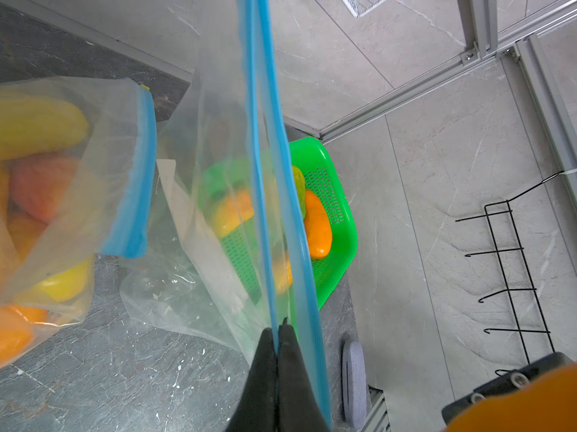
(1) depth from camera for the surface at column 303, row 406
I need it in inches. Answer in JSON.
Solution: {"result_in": 2.5}
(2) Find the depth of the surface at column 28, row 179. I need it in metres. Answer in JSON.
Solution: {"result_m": 0.184}
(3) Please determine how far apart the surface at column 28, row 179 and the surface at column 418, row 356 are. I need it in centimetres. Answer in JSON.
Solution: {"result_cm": 81.0}
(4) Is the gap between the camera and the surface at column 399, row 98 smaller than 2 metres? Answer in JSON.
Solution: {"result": true}
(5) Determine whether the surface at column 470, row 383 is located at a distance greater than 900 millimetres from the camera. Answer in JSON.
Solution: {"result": false}
